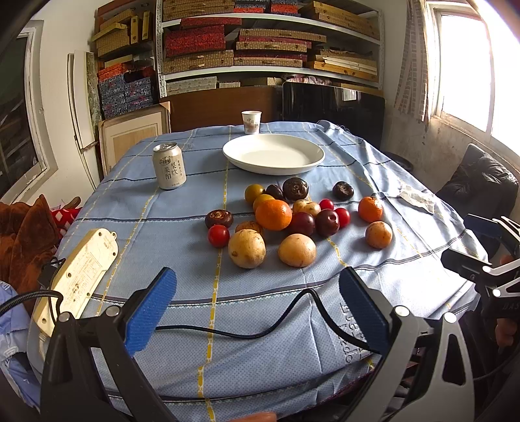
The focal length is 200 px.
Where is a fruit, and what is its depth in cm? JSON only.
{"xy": [246, 246], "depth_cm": 21.7}
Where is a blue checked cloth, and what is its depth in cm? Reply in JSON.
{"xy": [286, 371], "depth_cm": 12.2}
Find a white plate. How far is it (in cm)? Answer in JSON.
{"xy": [275, 154], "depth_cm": 52.2}
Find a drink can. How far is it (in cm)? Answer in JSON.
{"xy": [168, 164], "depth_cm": 36.0}
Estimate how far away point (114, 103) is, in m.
1.16
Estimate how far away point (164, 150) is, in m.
0.35
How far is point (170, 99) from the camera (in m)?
1.23
